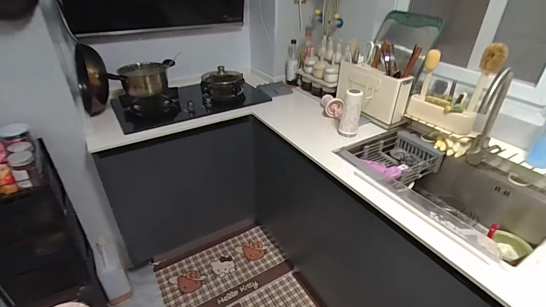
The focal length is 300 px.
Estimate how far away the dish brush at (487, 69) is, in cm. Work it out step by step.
Opposite edges: (502, 42), (466, 111)
Actual size parallel to the image plane: about 28.5 cm
Size in pixels = sqrt((502 - 466)^2 + (111 - 42)^2) = 78 px
Depth = focal length * actual size / size in pixels = 300 * 28.5 / 78 = 109.6 cm
